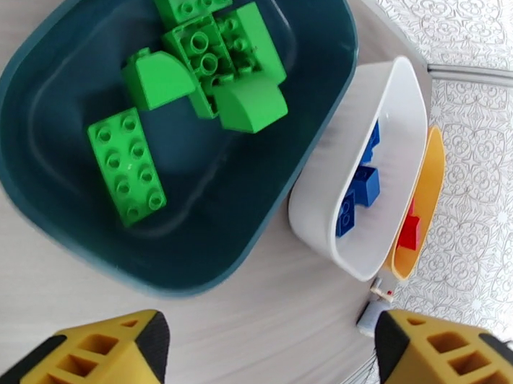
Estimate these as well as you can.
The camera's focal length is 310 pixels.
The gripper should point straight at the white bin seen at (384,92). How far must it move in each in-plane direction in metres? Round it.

Jog 0.12 meters to the right and 0.04 meters up.

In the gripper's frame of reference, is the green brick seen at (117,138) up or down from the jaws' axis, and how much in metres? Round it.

It's 0.04 meters up.

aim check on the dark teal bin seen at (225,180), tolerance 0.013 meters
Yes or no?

No.

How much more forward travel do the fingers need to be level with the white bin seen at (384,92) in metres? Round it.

Around 0.22 meters forward.

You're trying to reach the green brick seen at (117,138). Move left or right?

For the green brick seen at (117,138), it's left.

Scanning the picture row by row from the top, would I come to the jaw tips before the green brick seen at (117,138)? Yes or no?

No.

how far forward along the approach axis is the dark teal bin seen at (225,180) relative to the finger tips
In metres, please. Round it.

Close to 0.14 meters.

